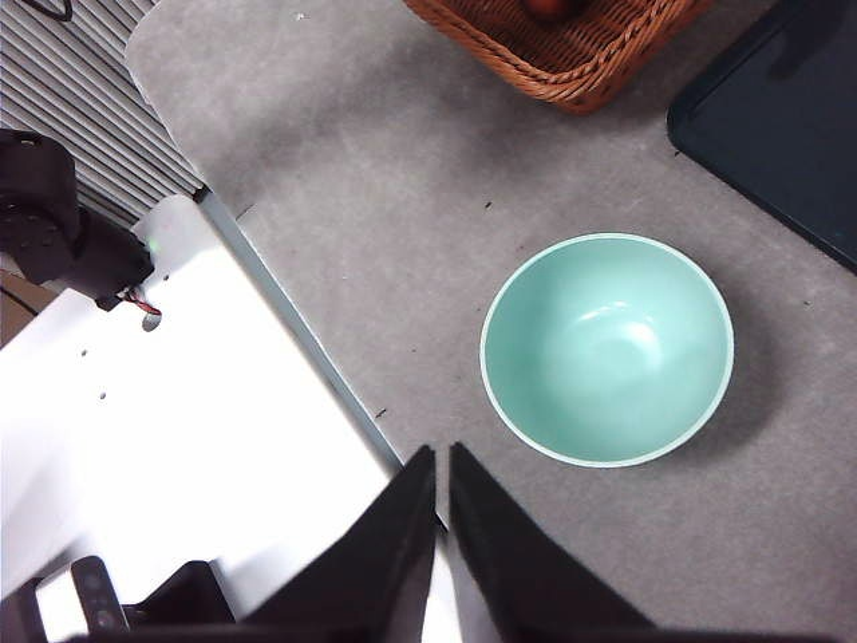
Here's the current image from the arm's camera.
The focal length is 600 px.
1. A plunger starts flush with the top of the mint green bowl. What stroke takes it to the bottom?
6 cm
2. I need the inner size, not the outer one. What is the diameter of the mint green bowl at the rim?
11 cm
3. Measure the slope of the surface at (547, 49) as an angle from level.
1 degree
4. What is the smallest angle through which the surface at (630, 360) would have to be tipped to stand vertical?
87 degrees
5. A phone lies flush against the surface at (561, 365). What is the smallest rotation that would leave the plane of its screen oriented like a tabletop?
20 degrees
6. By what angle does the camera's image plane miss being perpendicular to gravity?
31 degrees
